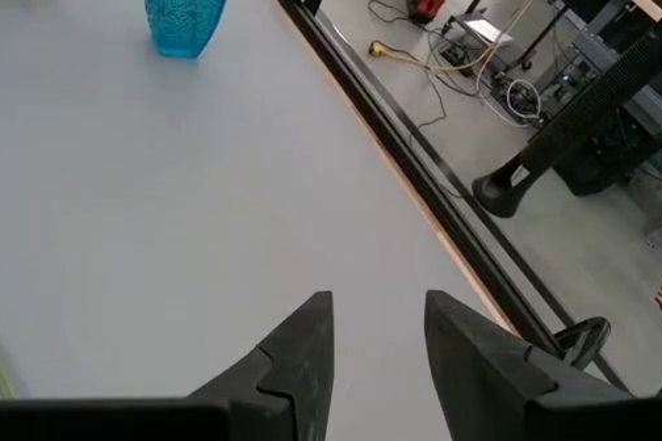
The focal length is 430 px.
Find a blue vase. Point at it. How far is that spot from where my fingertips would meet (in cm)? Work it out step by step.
Where the fingertips would meet: pixel (381, 311), depth: about 10.9 cm
Blue vase: pixel (183, 20), depth: about 43.2 cm
Ahead = object depth - fingertip depth = 43.2 - 10.9 = 32.3 cm
Right of the fingertips: about -17.1 cm
Down from the fingertips: about -24.2 cm
Straight-line distance = sqrt(ahead^2 + right^2 + down^2) = sqrt(32.3^2 + (-17.1)^2 + (-24.2)^2) = 43.8 cm
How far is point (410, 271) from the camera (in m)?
0.44
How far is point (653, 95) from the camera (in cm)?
231.2
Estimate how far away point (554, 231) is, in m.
2.24
